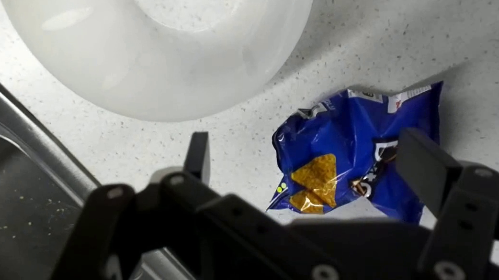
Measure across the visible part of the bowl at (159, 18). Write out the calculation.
True span ≈ 18.4 cm
Edges: (15, 28), (302, 28)
Apparent span = 302 - 15 = 287 px
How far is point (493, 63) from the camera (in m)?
0.29
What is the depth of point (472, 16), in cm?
27.4
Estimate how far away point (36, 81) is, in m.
0.35
